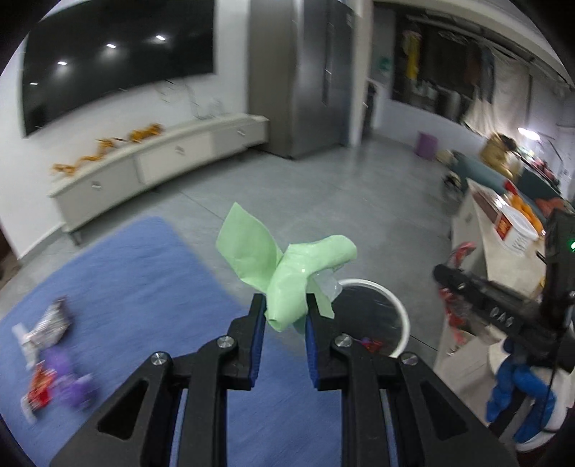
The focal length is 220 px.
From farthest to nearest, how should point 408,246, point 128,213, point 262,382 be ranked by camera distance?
point 128,213 → point 408,246 → point 262,382

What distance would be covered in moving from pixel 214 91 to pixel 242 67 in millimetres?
397

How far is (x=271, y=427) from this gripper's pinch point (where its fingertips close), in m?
0.14

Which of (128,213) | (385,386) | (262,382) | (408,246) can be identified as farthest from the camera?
(128,213)

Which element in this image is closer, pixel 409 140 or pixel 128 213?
pixel 128 213

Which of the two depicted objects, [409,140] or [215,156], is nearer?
[215,156]

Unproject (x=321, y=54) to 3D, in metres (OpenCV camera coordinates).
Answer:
(0.323, -1.637, 1.380)

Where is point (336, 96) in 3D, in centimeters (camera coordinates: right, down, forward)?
(52.3, -147.9, 185.1)

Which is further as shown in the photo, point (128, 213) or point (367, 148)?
point (367, 148)

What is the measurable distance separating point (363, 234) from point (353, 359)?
114.8 centimetres

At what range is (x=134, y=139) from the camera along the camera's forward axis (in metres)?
1.13

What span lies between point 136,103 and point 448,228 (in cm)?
240.4

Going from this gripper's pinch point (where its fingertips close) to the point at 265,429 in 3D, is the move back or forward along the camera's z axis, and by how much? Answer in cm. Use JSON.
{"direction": "forward", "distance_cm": 2.2}

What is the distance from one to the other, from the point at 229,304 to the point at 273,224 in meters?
0.92

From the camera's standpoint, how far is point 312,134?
1.89 meters

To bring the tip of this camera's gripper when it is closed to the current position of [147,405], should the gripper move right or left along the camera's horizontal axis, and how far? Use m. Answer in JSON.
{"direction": "left", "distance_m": 0.041}

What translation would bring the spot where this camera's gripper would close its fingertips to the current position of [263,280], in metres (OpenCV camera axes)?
(-0.012, -0.011, 0.003)

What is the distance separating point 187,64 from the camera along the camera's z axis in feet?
3.73

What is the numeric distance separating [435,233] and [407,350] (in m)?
0.89

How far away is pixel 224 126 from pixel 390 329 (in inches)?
66.82

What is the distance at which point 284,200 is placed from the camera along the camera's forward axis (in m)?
1.37

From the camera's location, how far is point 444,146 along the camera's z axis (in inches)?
101.49

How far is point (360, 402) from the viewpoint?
0.161 ft

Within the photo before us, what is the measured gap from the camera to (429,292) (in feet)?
2.76

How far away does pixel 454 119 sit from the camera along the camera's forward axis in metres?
2.29

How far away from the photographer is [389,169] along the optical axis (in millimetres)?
1993

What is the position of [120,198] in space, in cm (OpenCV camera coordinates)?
(-106.9, -28.3, 113.1)
